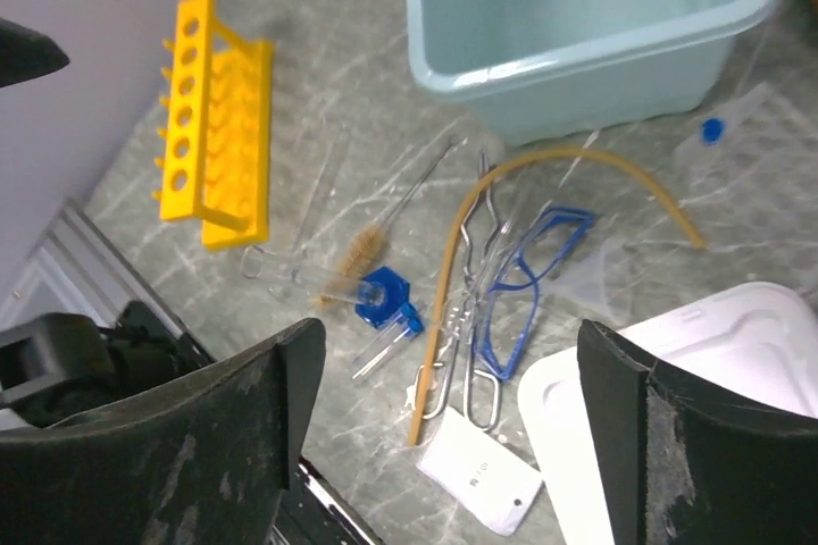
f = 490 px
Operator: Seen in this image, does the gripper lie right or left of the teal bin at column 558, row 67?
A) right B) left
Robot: B
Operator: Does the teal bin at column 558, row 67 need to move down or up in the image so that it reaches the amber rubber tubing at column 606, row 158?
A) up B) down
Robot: B
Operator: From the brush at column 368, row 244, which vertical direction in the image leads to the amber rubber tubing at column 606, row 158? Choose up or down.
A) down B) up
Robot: B
